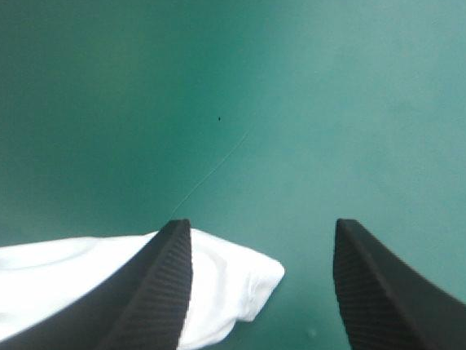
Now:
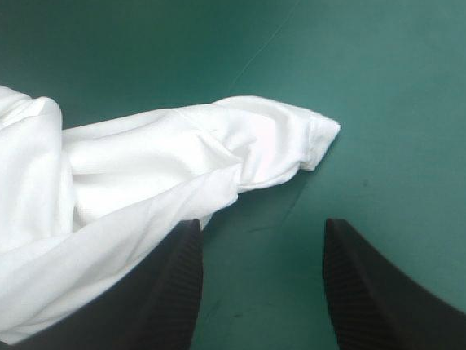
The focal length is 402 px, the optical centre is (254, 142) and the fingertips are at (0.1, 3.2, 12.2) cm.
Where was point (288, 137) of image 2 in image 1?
[225, 289]
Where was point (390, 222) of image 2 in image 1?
out of view
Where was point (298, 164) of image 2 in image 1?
[234, 320]
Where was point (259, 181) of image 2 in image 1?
[188, 342]
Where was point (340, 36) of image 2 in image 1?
[290, 168]
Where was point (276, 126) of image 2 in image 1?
[216, 271]
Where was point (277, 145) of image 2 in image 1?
[214, 295]
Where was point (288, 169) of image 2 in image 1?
[223, 327]
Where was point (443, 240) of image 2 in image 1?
out of view
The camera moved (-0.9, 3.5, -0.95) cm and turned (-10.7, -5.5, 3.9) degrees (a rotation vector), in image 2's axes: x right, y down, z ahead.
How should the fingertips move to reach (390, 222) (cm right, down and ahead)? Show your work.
In image 1: out of view, so can't triangulate
Depth ≈ 22.9 cm
Right of the camera = (x - centre x) * depth / focal length = (390 - 254) * 22.9 / 402 = 7.7 cm
Down from the camera = (y - centre y) * depth / focal length = (222 - 142) * 22.9 / 402 = 4.6 cm
From the fingertips = (right, down, depth) - fingertips = (7.7, 4.6, 22.9) - (0.1, 3.2, 12.2) = (7.6, 1.4, 10.7) cm
Between the fingers? no
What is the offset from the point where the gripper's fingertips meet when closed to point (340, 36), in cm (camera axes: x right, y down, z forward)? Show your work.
In image 1: (290, 168)
Lens distortion: small
With the camera's turn undone = (290, 168) rotated by (10.7, 5.5, -3.9) degrees = (329, 89)
Shift in y = 89 - 36 = 53 px
Pixels from centre = 89 - 142 = -53 px
Depth = (focal length * move down - pixels from centre * move ahead) / shift = (402 * 3.5 - (-53) * (-0.95)) / 53 = (1407 - 50.35) / 53 = 1356.65 / 53 = 25.6 cm
Right of the camera = (x - centre x) * depth / focal length = (340 - 254) * 25.6 / 402 = 5.5 cm
Down from the camera = (y - centre y) * depth / focal length = (36 - 142) * 25.6 / 402 = -6.8 cm
From the fingertips = (right, down, depth) - fingertips = (5.5, -6.8, 25.6) - (0.1, 3.2, 12.2) = (5.4, -10.0, 13.4) cm
Between the fingers? no
